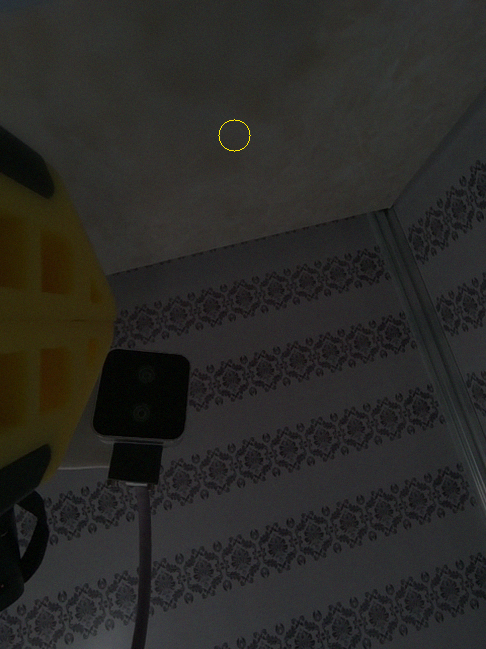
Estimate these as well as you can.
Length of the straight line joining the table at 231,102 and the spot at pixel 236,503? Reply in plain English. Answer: Best guess: 55.4 centimetres.
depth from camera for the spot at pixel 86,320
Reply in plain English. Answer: Depth: 7.6 centimetres.
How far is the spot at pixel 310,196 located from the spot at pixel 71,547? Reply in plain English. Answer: 62.8 centimetres
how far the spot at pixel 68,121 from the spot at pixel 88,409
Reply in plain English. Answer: Around 25.5 centimetres, point to point.
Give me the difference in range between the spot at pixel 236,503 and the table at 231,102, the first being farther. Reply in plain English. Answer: The spot at pixel 236,503 is farther by 27.3 centimetres.
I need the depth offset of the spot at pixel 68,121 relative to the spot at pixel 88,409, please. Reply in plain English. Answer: Close to 14.1 centimetres.
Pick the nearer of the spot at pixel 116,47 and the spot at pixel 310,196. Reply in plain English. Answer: The spot at pixel 116,47, by the look of it.
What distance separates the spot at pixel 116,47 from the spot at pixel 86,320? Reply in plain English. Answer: Close to 27.6 centimetres.
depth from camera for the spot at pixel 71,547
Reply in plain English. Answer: The spot at pixel 71,547 sits about 59.5 centimetres away.
